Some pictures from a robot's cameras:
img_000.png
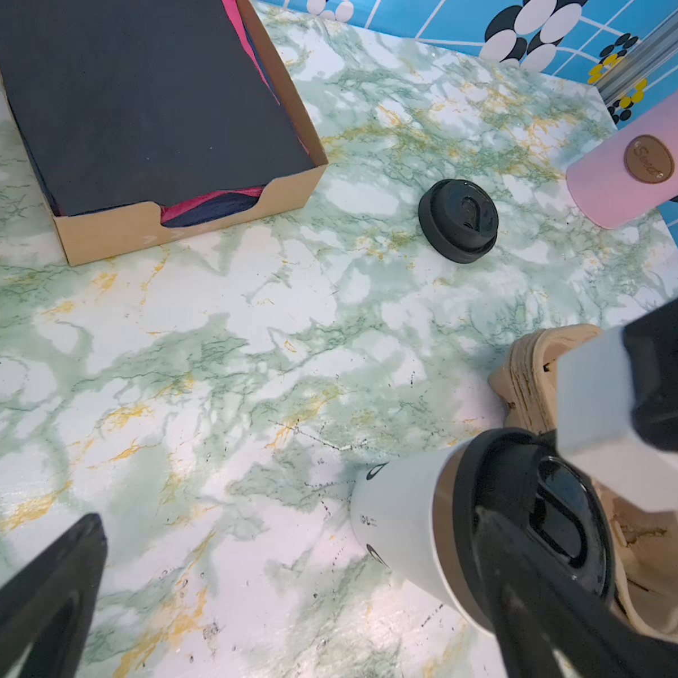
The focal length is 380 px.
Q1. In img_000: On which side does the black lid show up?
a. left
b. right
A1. b

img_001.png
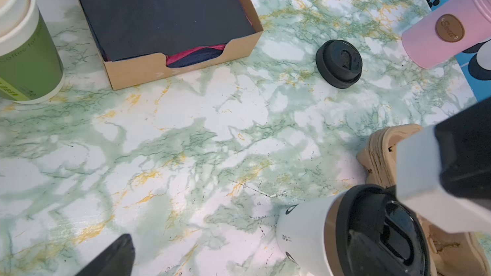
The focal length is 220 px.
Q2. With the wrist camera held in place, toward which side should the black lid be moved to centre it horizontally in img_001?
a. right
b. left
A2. b

